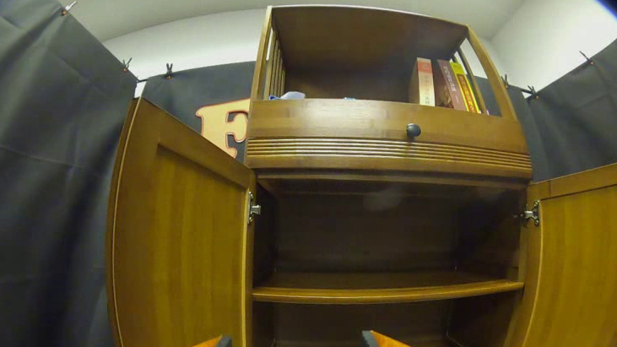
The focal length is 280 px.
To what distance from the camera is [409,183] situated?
47.8 cm

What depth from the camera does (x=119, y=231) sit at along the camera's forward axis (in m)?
0.158

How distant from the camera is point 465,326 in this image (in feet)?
1.932

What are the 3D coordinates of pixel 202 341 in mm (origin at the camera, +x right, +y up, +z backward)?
(-127, -222, -243)

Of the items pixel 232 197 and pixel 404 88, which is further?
pixel 404 88

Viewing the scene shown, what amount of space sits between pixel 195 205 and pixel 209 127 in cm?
93.3

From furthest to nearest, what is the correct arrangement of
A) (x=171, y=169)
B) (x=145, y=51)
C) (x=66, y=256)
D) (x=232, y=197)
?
(x=145, y=51), (x=66, y=256), (x=232, y=197), (x=171, y=169)

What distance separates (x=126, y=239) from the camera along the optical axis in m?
0.164

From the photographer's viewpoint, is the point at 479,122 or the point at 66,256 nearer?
the point at 479,122

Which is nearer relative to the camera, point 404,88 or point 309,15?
point 309,15

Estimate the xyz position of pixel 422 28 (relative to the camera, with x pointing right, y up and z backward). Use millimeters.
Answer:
(367, 552, -703)

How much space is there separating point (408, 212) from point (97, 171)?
1191 mm

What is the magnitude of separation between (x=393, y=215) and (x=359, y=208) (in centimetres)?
11.5

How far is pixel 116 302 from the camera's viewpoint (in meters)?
0.138

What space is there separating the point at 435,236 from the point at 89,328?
1285 millimetres

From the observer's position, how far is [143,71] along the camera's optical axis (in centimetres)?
144.7

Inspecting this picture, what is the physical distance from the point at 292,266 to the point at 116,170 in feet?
2.402

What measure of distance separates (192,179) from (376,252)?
69.4cm

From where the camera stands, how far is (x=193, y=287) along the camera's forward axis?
0.251 metres

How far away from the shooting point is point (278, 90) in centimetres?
85.0

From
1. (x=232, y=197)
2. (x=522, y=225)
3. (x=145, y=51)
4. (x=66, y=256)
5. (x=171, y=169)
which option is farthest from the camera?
(x=145, y=51)

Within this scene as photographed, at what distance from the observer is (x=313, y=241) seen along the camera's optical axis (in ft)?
2.721

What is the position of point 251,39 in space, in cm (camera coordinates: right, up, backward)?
(-34.3, 100.7, -153.2)
